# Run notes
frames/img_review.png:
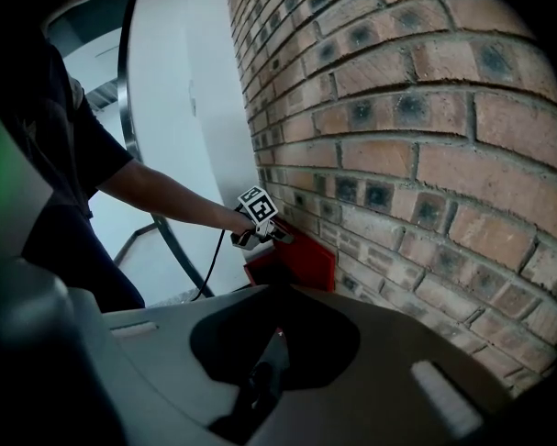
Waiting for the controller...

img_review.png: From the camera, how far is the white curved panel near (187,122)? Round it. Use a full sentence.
The white curved panel near (187,122) appears at a camera distance of 49 centimeters.
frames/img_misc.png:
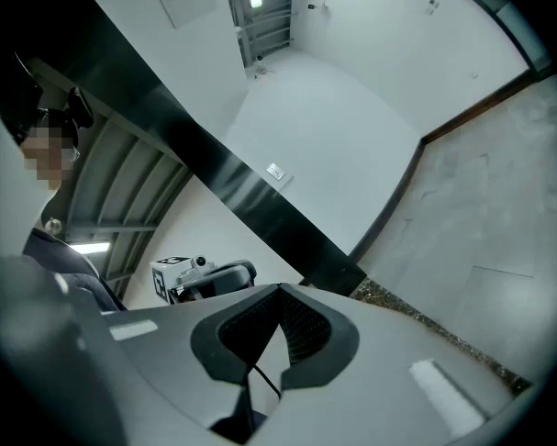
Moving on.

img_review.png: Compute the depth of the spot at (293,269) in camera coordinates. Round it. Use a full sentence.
The spot at (293,269) lies at roughly 60 centimeters from the camera.
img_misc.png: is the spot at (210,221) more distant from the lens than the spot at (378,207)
yes
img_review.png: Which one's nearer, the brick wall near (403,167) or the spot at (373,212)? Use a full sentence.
Of the brick wall near (403,167) and the spot at (373,212), the shallower in depth is the brick wall near (403,167).
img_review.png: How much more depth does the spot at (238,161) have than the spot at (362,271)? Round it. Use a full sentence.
From the camera, the spot at (238,161) is more distant than the spot at (362,271) by 27 centimeters.
